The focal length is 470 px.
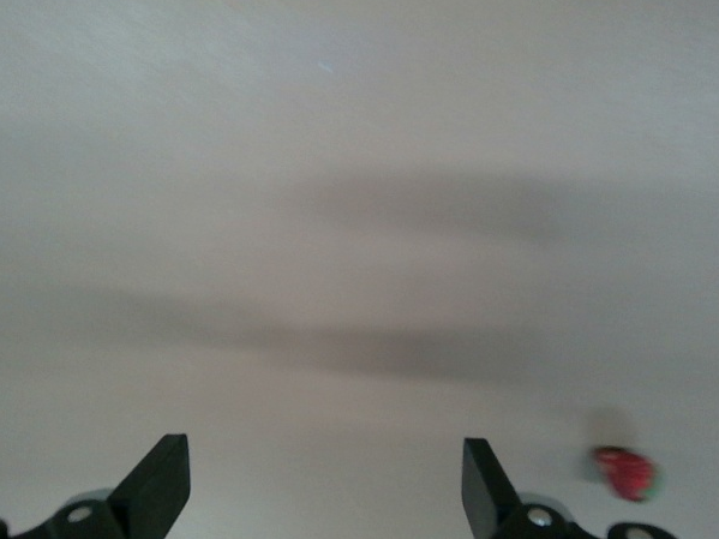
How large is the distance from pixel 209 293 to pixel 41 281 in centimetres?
9.8

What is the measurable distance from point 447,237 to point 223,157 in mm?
129

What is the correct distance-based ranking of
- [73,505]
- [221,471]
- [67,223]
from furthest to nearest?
[221,471] > [67,223] > [73,505]

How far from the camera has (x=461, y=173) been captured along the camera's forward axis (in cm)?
25.0

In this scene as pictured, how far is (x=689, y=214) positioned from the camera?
0.256 m

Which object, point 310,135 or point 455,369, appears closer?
point 310,135

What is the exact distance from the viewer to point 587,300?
0.272 metres

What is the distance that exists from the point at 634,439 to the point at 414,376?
156 mm

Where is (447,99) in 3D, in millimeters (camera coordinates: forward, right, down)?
(238, 45, -87)

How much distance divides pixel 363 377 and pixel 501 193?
0.136m

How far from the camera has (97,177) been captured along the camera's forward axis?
0.821 ft

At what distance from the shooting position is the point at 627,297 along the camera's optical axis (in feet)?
0.890

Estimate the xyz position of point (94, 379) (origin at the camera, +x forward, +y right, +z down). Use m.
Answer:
(0.289, -0.166, 0.069)

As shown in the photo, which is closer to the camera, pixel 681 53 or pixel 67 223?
pixel 681 53

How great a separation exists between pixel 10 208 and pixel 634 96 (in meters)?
0.340

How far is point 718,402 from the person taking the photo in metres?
0.294

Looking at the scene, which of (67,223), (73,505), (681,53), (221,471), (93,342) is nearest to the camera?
(73,505)

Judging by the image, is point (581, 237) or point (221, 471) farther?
point (221, 471)

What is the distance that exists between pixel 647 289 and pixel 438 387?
136mm

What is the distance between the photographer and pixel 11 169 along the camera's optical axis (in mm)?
249

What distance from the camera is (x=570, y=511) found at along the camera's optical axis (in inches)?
12.67

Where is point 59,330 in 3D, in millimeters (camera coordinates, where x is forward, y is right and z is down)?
(279, -181, 37)

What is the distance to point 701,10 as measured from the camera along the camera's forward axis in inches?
8.88
